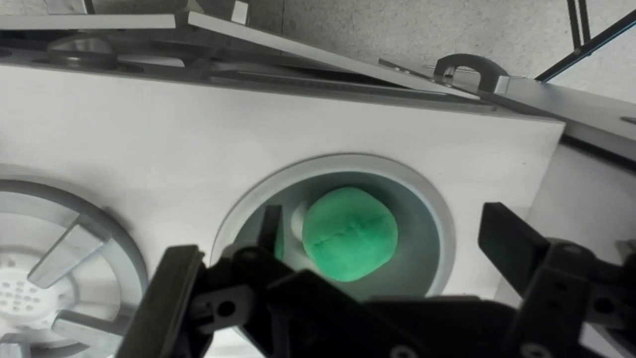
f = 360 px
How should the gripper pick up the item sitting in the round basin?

Gently, from above, without squashing it

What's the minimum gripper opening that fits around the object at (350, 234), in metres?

Around 0.056 metres.

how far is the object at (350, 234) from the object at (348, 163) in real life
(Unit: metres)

Around 0.041 metres.

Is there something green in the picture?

Yes, there is

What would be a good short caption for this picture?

Robot gripper above a toy-like kitchen counter

